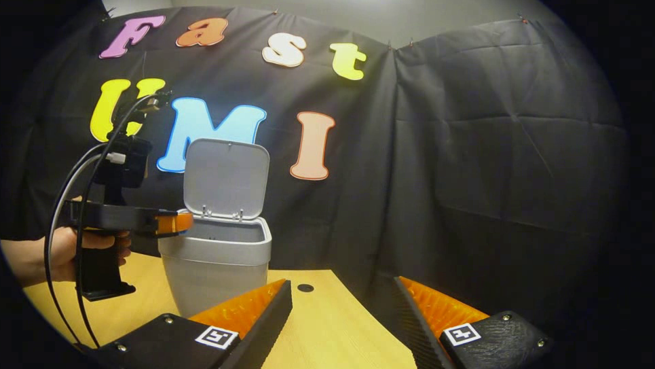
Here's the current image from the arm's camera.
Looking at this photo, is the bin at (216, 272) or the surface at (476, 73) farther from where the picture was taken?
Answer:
surface at (476, 73)
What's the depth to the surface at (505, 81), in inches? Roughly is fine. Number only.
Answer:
21
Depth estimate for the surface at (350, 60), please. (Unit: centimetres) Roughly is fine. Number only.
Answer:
88
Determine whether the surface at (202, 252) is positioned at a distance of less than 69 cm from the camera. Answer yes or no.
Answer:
yes
